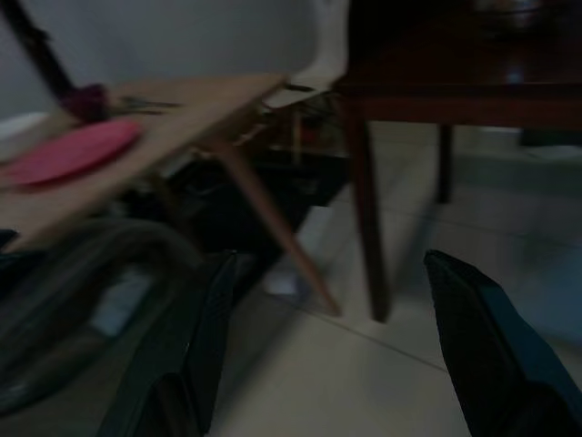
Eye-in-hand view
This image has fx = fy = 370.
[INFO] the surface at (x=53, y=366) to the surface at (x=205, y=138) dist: 464 millimeters.
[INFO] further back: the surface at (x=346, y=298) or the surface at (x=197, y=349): The surface at (x=346, y=298).
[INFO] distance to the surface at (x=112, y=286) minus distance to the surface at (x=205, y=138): 122 millimeters.
